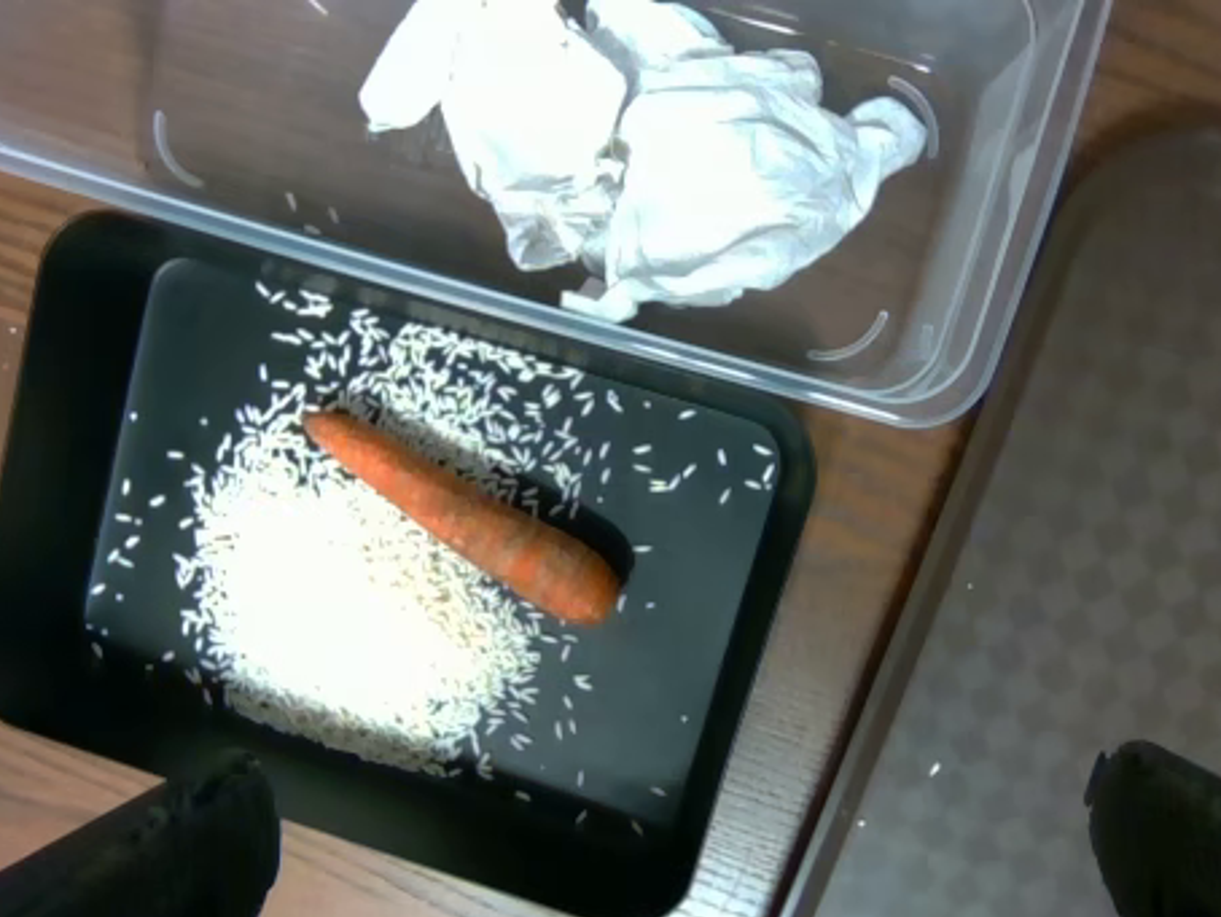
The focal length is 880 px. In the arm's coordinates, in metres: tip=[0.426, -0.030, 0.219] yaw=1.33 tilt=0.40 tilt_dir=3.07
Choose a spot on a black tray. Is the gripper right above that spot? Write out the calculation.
Black tray: at (151, 321)
Going straight down, the gripper lands at: (719, 538)
Gap right in the image ≈ -0.218 m
Gap up in the image ≈ 0.079 m
Image right, in the arm's axes = (cos(yaw), sin(yaw)) = (cos(1.33), sin(1.33)) = (0.238, 0.971)
Image up, in the arm's axes = (-sin(yaw), cos(yaw)) = (-0.971, 0.238)
Move = gap right · image right + gap up · image up = -0.218 · (0.238, 0.971) + 0.079 · (-0.971, 0.238) = (-0.129, -0.193) m
Target = tip + move = (0.426, -0.030) + (-0.129, -0.193) = (0.297, -0.223) m
Distance to move = √((-0.129)² + (-0.193)²) = 0.232 m
Lined up (within 0.02 m)? 0.232 ≥ 0.02, so no
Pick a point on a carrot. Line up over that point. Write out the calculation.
Carrot: at (523, 552)
Going straight down, the gripper lands at: (719, 538)
Gap right in the image ≈ -0.066 m
Gap up in the image ≈ -0.004 m
Image right, in the arm's axes = (cos(yaw), sin(yaw)) = (cos(1.33), sin(1.33)) = (0.238, 0.971)
Image up, in the arm's axes = (-sin(yaw), cos(yaw)) = (-0.971, 0.238)
Move = gap right · image right + gap up · image up = -0.066 · (0.238, 0.971) + (-0.004) · (-0.971, 0.238) = (-0.012, -0.065) m
Target = tip + move = (0.426, -0.030) + (-0.012, -0.065) = (0.414, -0.095) m
Distance to move = √((-0.012)² + (-0.065)²) = 0.066 m
Lined up before the move (within 0.02 m)? 0.066 ≥ 0.02, so no
